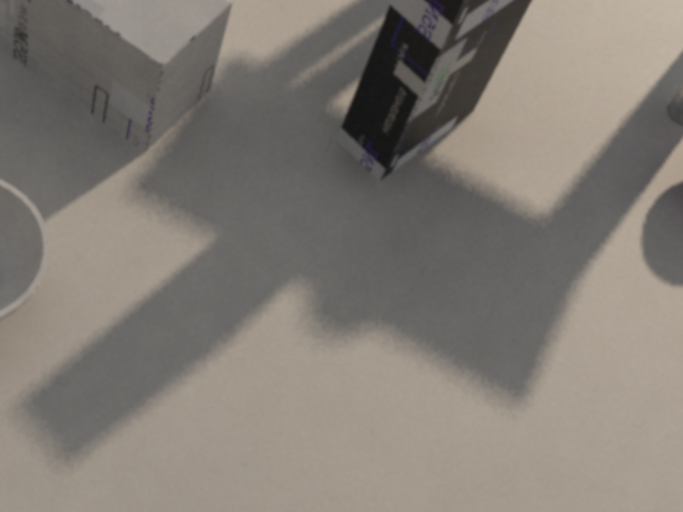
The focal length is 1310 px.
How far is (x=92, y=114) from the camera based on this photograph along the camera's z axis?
2.517 ft

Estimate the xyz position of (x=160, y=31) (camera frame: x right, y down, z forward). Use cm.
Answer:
(-9.9, -12.2, 70.8)

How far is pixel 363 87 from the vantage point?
0.753m

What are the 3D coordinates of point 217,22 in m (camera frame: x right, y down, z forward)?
(-0.070, -0.131, 0.731)

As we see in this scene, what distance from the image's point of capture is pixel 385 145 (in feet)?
2.519

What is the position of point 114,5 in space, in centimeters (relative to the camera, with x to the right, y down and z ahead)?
(-12.5, -13.8, 71.0)

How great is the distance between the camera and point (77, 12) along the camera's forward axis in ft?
2.318

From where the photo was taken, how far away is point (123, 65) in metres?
0.716

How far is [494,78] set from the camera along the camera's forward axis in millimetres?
859

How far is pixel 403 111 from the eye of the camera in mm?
739

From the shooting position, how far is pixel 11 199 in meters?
0.691

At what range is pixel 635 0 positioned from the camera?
3.054 feet
